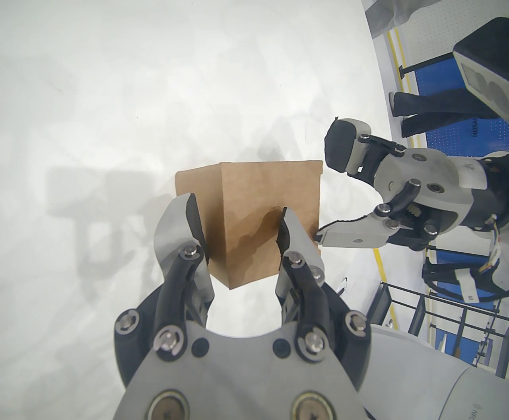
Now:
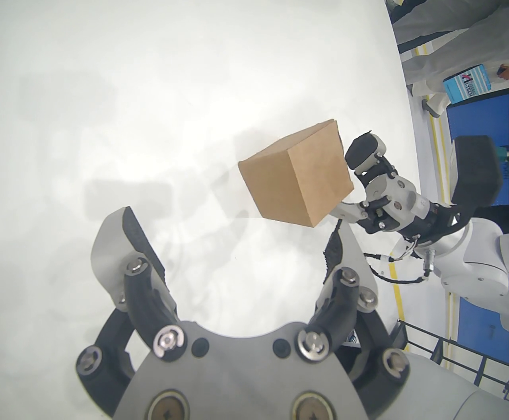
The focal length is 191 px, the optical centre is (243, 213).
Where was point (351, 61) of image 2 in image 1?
[306, 12]
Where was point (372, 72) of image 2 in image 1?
[334, 26]
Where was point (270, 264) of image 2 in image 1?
hidden
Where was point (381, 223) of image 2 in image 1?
moved
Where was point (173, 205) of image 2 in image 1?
[58, 242]
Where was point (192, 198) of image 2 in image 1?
[87, 226]
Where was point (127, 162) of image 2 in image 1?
out of view
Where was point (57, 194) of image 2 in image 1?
out of view
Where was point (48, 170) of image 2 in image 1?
out of view
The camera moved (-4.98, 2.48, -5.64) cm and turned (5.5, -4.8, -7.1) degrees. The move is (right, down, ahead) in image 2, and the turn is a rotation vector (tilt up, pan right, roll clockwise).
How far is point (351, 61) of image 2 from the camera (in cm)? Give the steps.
Match in image 1: (306, 12)
Lens distortion: too large to triangulate
Estimated depth ≈ 32.3 cm
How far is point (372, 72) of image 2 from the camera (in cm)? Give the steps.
Match in image 1: (334, 26)
Lens distortion: too large to triangulate
Estimated depth ≈ 36.2 cm
